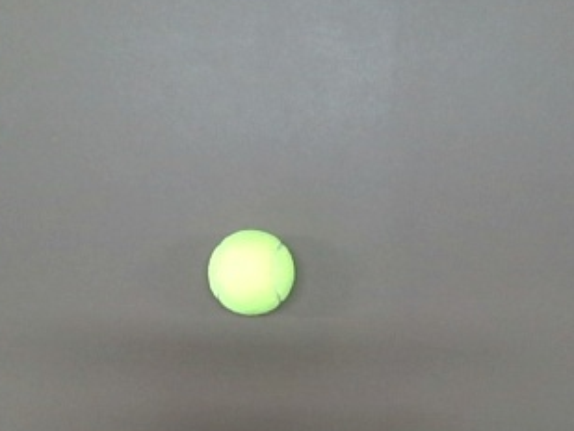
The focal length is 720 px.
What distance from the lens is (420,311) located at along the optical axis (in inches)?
23.06

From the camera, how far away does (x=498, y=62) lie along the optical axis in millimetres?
574

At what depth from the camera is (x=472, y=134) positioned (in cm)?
57.7

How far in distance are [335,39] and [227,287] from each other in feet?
0.688

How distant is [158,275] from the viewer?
588mm

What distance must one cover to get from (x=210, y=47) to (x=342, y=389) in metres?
0.295

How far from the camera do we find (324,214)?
583 mm

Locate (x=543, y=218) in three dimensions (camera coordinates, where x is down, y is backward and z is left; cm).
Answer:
(0.3, -58.0, -20.4)

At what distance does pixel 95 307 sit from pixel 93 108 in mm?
161

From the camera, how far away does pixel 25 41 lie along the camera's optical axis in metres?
0.579

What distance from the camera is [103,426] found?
1.953 feet

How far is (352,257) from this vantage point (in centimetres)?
58.4

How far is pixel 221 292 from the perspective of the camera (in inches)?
21.31

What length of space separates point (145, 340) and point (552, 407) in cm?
34.3

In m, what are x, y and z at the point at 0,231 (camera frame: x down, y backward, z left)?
(0.013, -0.587, 0.235)

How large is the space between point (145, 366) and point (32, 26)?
287 millimetres

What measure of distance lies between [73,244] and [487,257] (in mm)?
337

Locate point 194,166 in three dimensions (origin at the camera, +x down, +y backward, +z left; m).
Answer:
(-0.038, -0.582, 0.075)
